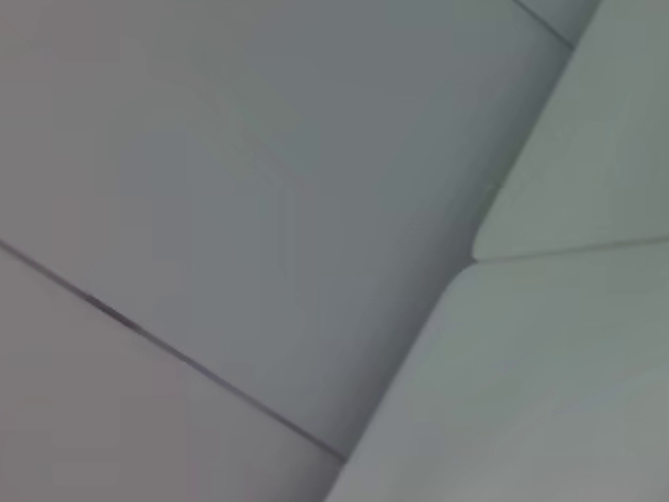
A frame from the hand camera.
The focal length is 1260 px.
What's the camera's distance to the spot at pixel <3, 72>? 0.874 meters
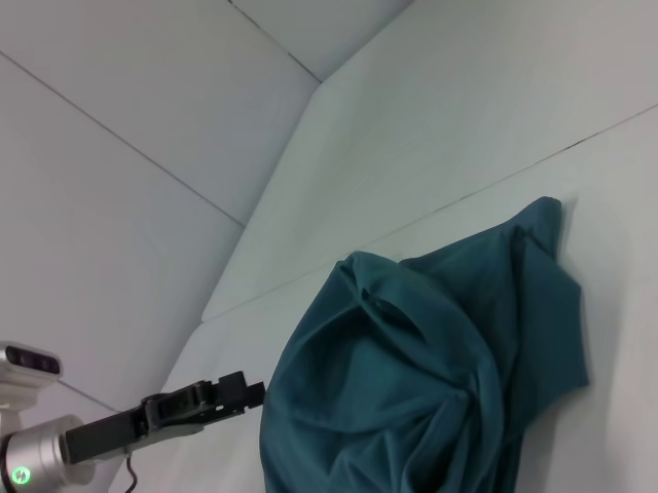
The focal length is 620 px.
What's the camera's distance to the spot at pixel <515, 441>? 0.347 meters
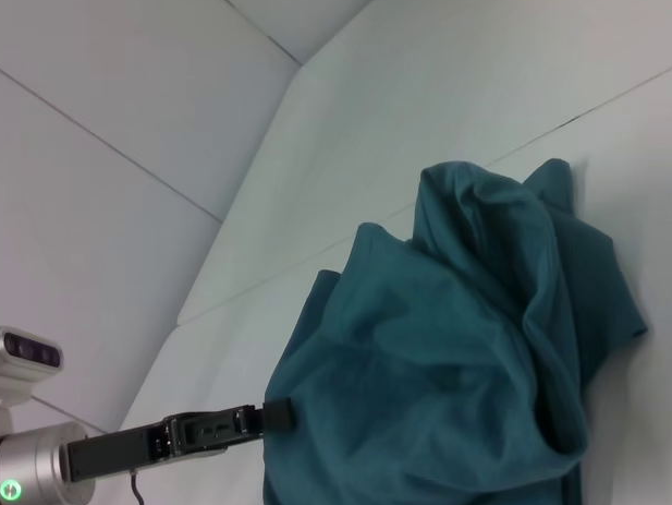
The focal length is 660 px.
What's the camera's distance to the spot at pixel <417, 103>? 0.713 meters
